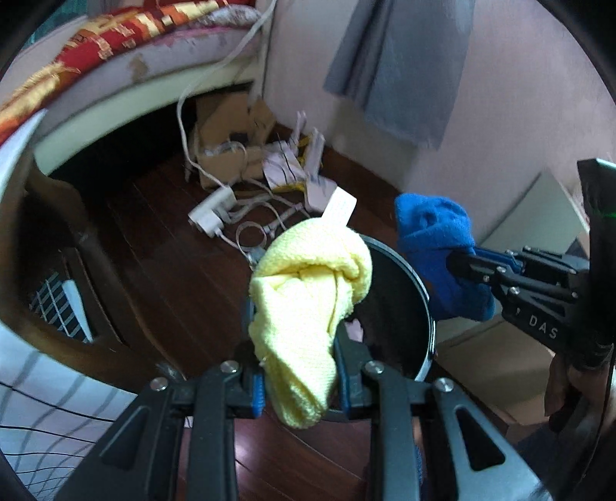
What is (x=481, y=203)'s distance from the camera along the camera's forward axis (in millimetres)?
505

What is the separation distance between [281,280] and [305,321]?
2.1 cm

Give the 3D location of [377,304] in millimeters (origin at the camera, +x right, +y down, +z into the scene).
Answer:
(133, 72, 391)

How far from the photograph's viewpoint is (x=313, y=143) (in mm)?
633

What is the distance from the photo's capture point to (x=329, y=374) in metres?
0.079

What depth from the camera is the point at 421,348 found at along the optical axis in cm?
26.5

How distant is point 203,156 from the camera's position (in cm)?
57.7

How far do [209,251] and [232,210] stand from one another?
140 mm

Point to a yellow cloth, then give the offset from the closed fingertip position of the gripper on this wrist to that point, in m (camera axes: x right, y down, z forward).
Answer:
(308, 304), offset (0.003, -0.018, -0.038)

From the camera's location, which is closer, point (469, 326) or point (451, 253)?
point (451, 253)

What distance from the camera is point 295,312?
88mm

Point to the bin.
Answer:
[423,301]

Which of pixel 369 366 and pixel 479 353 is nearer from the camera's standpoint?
pixel 369 366

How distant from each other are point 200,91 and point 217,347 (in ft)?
2.413

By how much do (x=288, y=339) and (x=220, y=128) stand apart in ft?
2.913

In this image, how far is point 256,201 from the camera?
0.652m

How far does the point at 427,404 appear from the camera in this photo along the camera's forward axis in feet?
0.198

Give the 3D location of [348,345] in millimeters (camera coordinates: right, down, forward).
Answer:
(19, 34, 90)

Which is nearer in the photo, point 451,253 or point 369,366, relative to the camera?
point 369,366
